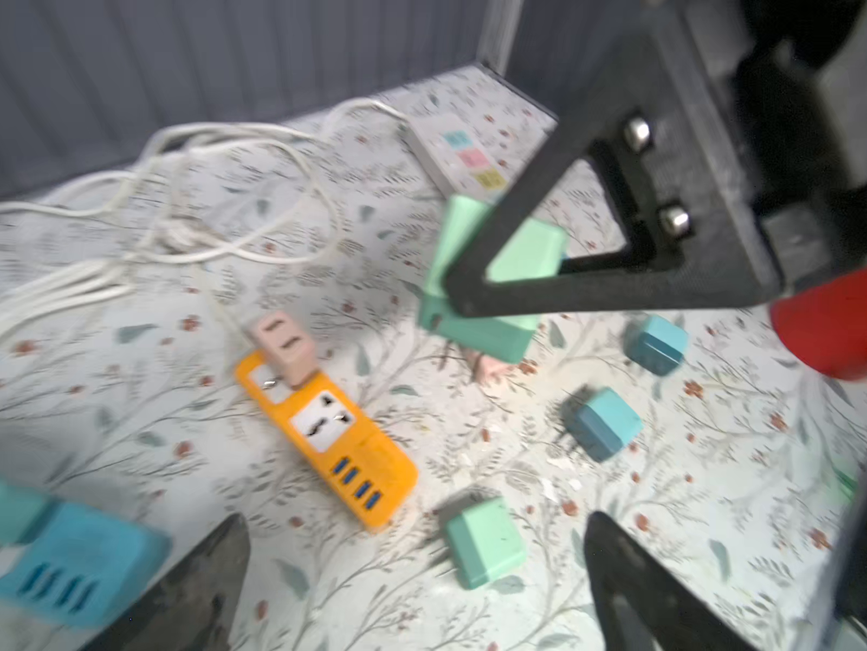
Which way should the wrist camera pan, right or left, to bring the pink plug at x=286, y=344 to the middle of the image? left
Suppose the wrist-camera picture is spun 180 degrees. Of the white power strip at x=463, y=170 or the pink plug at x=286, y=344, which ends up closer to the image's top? the pink plug
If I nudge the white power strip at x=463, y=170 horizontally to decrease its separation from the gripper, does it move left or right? left
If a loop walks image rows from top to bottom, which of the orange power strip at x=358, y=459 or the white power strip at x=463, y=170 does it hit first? the white power strip
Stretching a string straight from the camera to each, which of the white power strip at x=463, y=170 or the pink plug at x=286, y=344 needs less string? the pink plug
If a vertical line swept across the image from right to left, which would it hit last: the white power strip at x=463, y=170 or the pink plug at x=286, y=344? the pink plug
